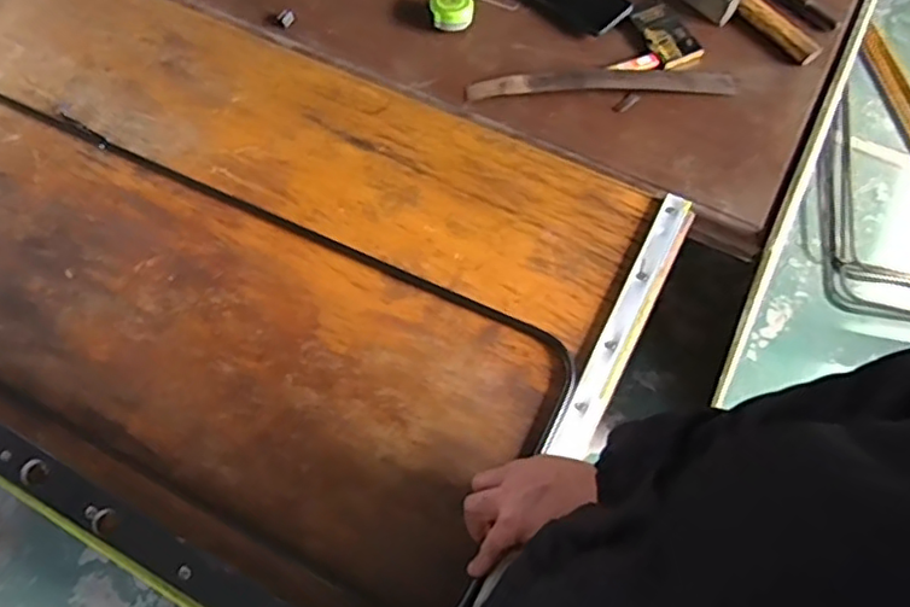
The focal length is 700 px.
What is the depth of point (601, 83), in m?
0.867
